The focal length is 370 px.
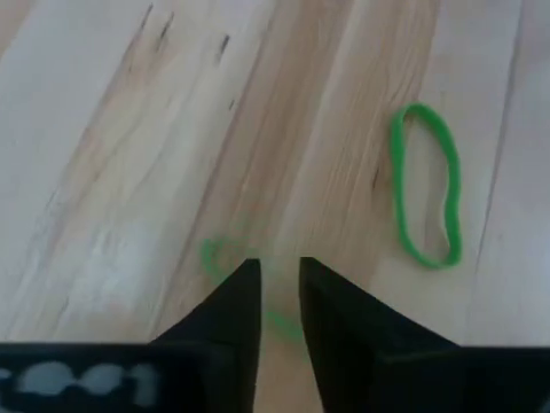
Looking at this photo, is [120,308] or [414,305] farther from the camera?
[414,305]

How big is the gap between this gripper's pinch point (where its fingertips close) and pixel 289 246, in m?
0.043

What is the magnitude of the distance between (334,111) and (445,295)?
9.3 centimetres

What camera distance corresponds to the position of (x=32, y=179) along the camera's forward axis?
0.137 metres

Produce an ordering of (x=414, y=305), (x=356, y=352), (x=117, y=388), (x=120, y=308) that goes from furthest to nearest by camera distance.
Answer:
(x=414, y=305) > (x=120, y=308) > (x=356, y=352) > (x=117, y=388)

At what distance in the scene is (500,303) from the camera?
0.166 m

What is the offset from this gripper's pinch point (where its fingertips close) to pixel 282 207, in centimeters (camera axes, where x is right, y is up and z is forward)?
(0.0, 2.0, 4.6)

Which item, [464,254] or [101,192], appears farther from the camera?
[464,254]

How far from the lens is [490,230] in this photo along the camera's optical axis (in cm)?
17.4

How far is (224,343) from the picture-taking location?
59 millimetres

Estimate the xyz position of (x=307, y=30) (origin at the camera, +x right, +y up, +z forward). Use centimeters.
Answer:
(1.5, 8.4, 17.9)

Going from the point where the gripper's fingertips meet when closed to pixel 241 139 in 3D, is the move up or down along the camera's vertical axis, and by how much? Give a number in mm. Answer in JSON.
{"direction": "up", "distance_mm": 49}

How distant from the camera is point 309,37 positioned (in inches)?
7.03

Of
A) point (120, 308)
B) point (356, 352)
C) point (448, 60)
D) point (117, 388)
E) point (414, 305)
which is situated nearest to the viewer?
point (117, 388)

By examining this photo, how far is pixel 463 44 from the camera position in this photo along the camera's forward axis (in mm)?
197

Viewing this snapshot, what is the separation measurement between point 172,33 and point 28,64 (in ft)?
0.203

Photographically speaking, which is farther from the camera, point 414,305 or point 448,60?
point 448,60

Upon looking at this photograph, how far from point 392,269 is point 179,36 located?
0.138 metres

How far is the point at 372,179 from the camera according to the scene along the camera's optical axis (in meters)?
0.167

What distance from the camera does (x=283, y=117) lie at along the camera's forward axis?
16.5 centimetres

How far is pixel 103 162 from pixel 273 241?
0.075 m

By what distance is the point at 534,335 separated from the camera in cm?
16.6

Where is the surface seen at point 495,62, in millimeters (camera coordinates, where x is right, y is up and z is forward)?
(113, 74, 199)

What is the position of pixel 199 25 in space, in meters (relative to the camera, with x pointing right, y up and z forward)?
(-0.035, 0.082, 0.168)

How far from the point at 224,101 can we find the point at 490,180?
12.9 cm

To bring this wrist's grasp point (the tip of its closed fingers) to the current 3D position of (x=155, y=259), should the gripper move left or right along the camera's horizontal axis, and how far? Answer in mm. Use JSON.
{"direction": "left", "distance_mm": 49}
